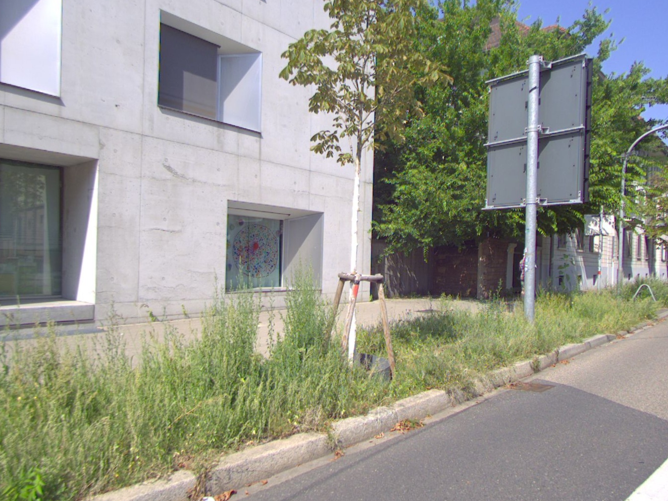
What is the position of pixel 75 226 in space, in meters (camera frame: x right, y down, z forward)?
(-5.23, -0.46, 9.79)

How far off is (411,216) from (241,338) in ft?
31.4

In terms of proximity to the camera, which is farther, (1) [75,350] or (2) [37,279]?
(2) [37,279]

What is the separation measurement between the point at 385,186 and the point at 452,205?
13.3 feet

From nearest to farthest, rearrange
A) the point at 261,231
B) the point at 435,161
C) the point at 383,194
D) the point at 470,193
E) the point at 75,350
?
the point at 75,350
the point at 261,231
the point at 470,193
the point at 383,194
the point at 435,161

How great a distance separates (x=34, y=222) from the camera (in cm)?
980

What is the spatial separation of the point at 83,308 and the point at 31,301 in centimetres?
133

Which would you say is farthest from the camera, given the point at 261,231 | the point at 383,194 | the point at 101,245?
the point at 383,194

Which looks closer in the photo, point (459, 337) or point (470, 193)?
point (459, 337)

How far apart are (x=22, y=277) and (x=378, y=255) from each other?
1030 cm

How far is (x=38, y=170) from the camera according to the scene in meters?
9.87

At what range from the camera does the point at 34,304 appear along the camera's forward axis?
29.5 ft

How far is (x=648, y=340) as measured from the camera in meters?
10.3

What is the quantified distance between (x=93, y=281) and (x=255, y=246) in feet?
14.4

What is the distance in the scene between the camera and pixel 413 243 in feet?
54.6

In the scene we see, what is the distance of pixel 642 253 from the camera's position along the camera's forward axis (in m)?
39.2

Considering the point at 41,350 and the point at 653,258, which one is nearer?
the point at 41,350

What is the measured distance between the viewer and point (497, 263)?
18364 millimetres

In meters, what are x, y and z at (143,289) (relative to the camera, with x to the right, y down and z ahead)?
(-3.86, 0.76, 9.85)

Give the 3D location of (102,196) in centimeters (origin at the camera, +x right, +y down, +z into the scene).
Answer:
(-439, -98, 922)

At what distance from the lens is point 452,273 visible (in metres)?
19.0

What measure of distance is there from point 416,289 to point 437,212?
317cm

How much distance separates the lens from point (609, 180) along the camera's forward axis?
1678 centimetres
